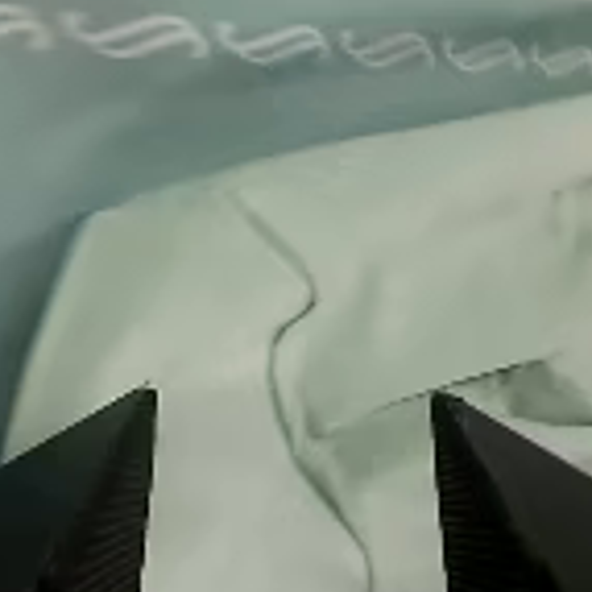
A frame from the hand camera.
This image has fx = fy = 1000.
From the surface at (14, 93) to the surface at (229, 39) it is 5 cm.
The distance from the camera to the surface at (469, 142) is 28 cm.
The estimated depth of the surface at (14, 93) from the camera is 19 cm.
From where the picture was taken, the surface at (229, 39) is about 22 cm away.
